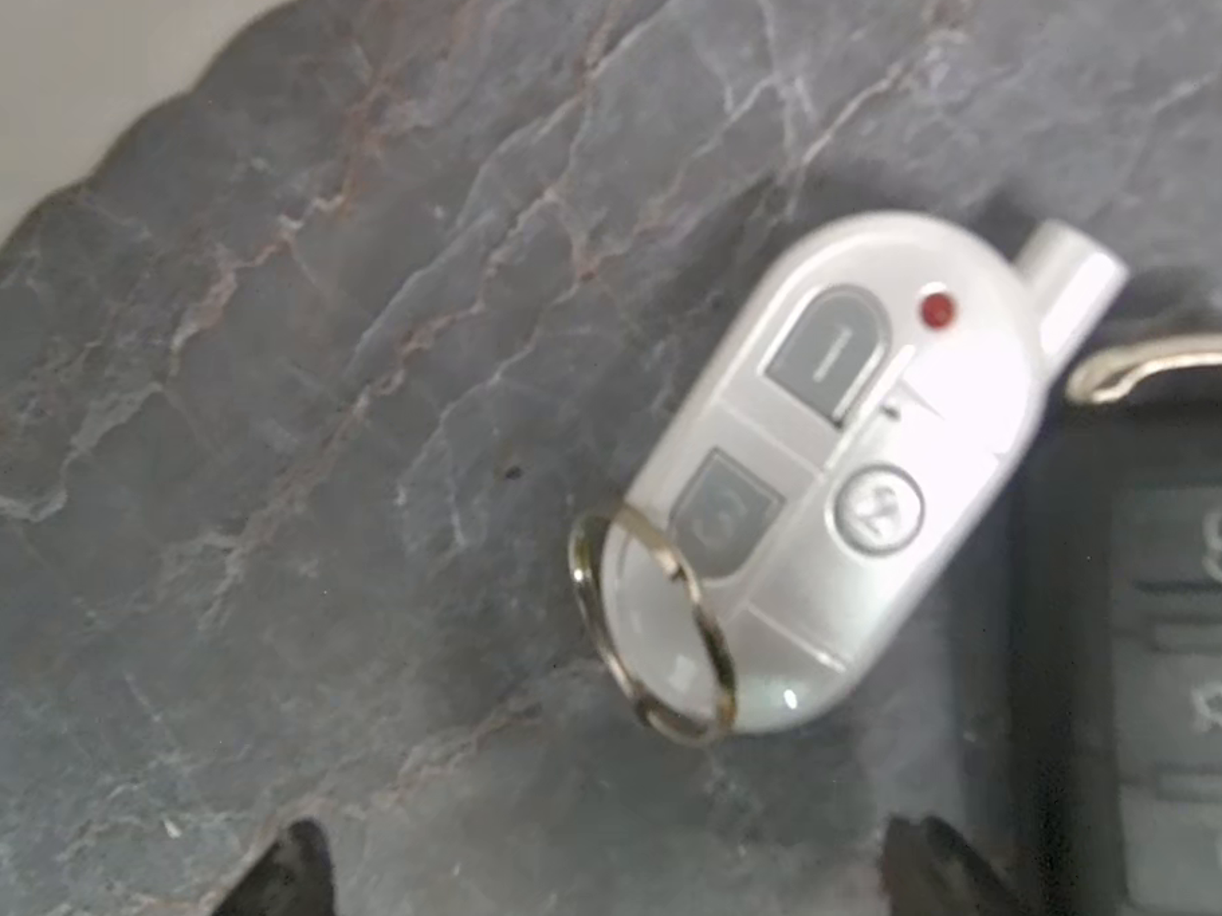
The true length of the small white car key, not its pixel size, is 59 mm.
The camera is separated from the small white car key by 90 mm.
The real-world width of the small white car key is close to 30 mm.
